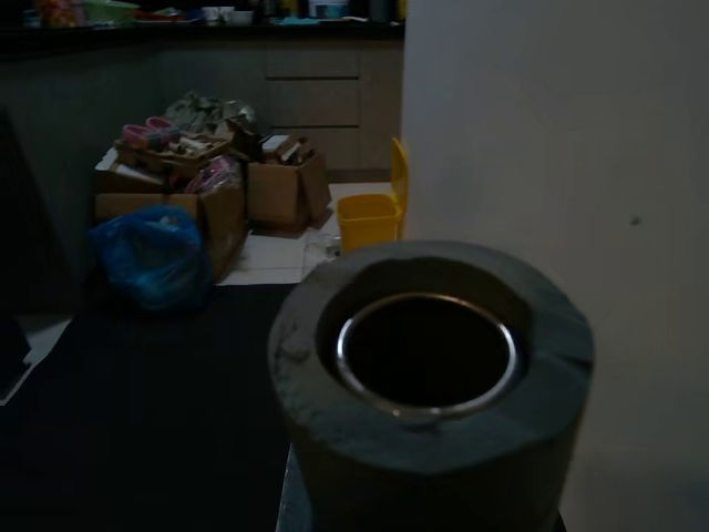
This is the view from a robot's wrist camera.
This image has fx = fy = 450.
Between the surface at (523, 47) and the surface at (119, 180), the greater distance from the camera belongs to the surface at (119, 180).
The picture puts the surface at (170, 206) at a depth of 1.30 m.
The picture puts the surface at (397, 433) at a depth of 0.07 m.
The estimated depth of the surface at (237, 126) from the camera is 1.72 m.
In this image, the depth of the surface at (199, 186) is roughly 1.39 m.
